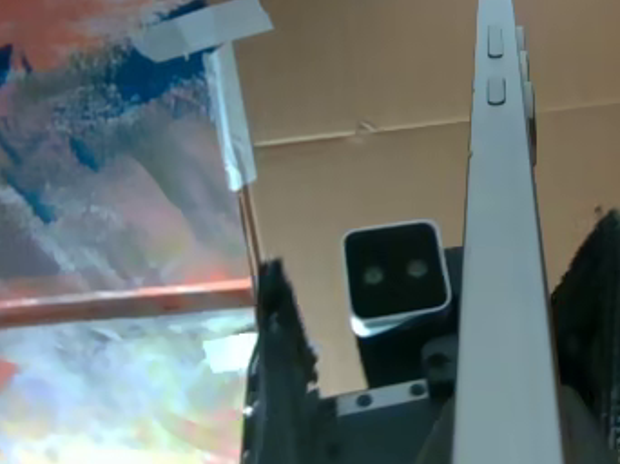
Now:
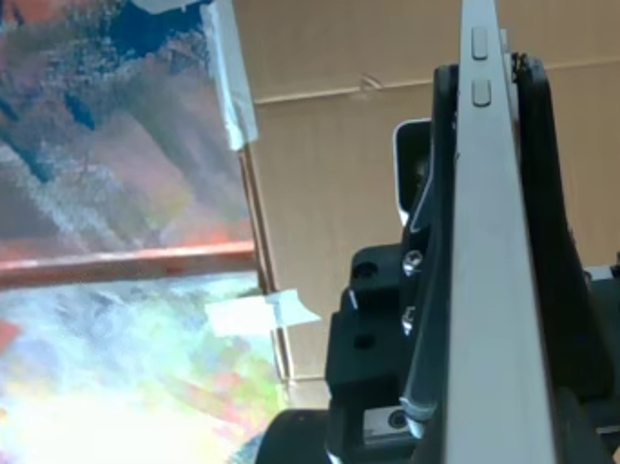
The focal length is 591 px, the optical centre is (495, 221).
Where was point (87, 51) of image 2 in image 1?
[93, 97]
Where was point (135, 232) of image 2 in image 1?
[135, 271]
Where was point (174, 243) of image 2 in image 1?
[174, 281]
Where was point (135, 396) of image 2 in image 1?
[131, 432]
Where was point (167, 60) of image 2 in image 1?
[170, 106]
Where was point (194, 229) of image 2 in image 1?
[193, 267]
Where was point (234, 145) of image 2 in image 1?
[233, 186]
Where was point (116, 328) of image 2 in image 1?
[114, 366]
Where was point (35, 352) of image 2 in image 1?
[32, 390]
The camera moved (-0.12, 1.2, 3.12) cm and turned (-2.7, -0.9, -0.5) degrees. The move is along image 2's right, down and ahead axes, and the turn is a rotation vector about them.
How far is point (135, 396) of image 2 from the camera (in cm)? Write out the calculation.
Match in image 1: (131, 432)
Lens distortion: small
Without the rotation = (131, 432) rotated by (2.7, 0.9, 0.5) degrees = (147, 396)
Parallax in x = 147 - 135 = 12 px
Pixels from centre = 147 - 495 = -348 px
Depth = (focal length * move right - pixels from centre * move ahead) / parallax = (591 * (-0.12) - (-348) * 3.12) / 12 = (-70.92 - (-1085.76)) / 12 = 1014.84 / 12 = 84.6 cm
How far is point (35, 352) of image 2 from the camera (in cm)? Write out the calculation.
Match in image 1: (32, 390)
Lens distortion: too large to triangulate
Depth by eye ~ 83.8 cm
